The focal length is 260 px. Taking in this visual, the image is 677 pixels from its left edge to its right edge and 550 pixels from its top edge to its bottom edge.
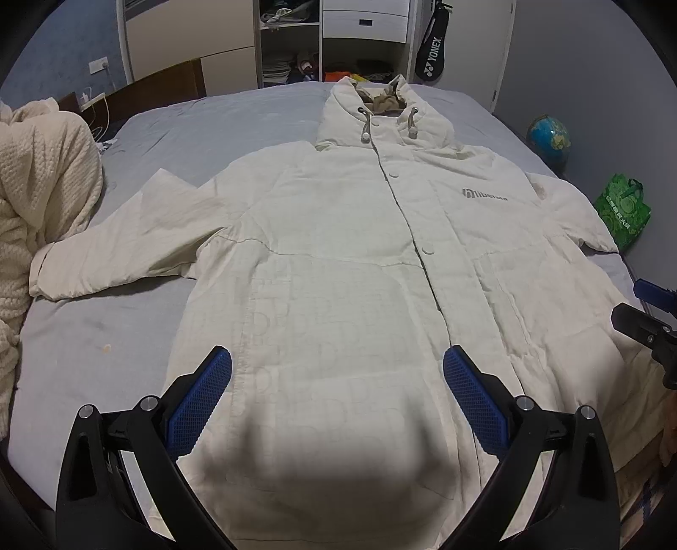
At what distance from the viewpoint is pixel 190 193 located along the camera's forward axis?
27.4 cm

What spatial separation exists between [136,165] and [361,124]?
22.26 inches

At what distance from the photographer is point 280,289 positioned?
216mm

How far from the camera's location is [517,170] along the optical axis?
0.387m

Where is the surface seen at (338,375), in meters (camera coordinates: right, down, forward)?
(0.000, 0.064, 0.167)

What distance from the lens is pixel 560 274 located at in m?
0.237

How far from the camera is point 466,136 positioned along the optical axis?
1.692 feet

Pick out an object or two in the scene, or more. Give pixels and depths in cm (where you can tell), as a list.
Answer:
- grey bed [106,330]
- large cream hooded coat [339,262]: 25.0 cm

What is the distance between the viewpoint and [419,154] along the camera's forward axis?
14.66 inches

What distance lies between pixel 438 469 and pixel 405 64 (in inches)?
65.86

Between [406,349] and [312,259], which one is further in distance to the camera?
[312,259]

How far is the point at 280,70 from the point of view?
1.276 meters

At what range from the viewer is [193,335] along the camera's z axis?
0.176m

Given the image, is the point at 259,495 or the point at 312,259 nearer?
the point at 259,495

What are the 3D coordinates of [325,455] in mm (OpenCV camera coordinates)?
(-8, 104, 129)

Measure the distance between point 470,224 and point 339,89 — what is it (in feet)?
1.163

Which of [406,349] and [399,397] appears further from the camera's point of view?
[406,349]

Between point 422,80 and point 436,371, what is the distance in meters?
2.054
